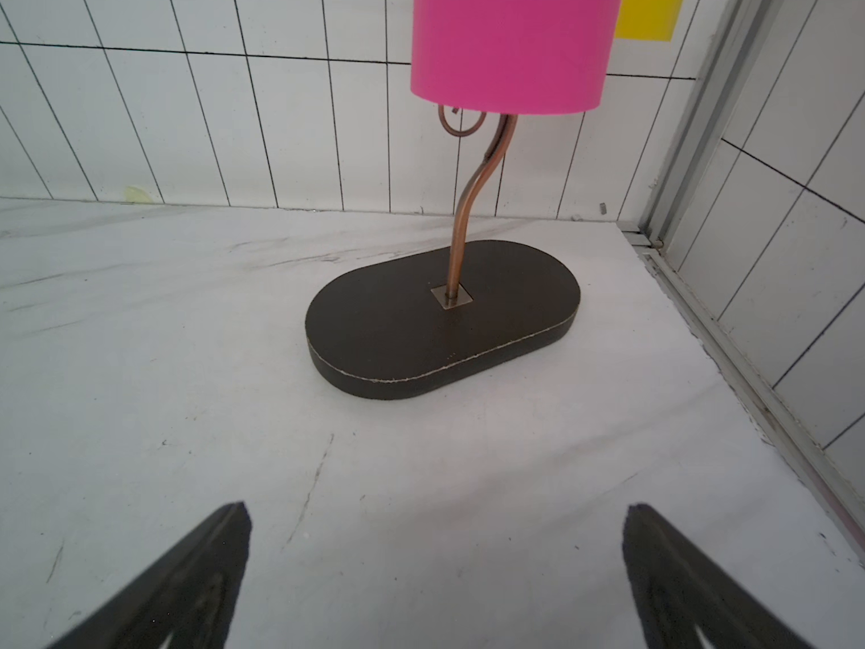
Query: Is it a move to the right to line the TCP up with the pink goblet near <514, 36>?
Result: Yep
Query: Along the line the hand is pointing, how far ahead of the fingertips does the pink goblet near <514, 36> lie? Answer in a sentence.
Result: The gripper's remaining advance to be level with the pink goblet near <514, 36> is 0.095 m.
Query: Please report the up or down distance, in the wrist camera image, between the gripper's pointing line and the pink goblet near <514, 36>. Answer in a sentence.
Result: The gripper-frame vertical offset from the gripper line to the pink goblet near <514, 36> comes out to 0.107 m up.
